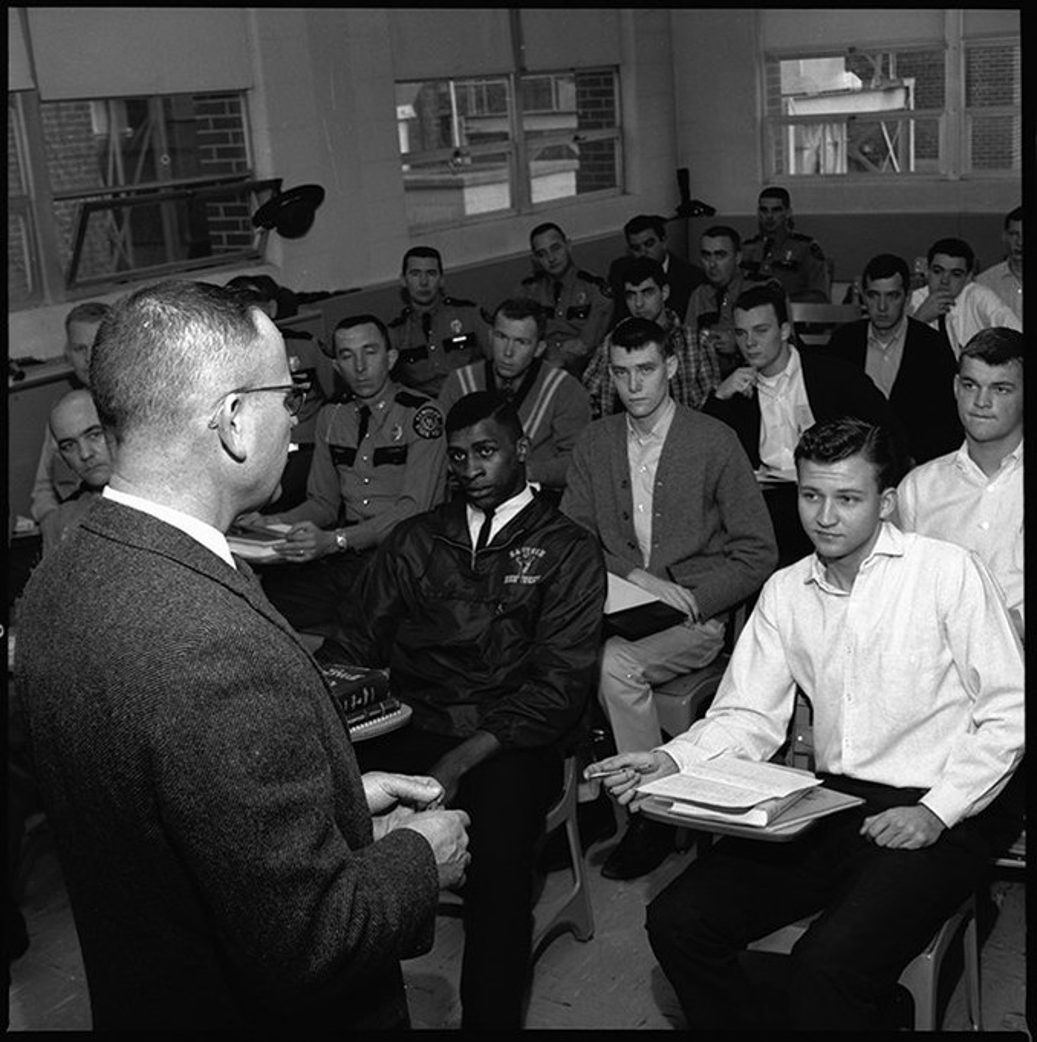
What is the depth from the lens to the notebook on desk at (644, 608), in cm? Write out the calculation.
Edges: (603, 616), (687, 616)
Physical size across the line of sight: about 22.5 cm
Apparent size = 687 - 603 = 84 px
Focal length: about 1360 px
Distance from the camera = focal length * physical size / apparent size = 1360 * 22.5 / 84 = 364.3 cm
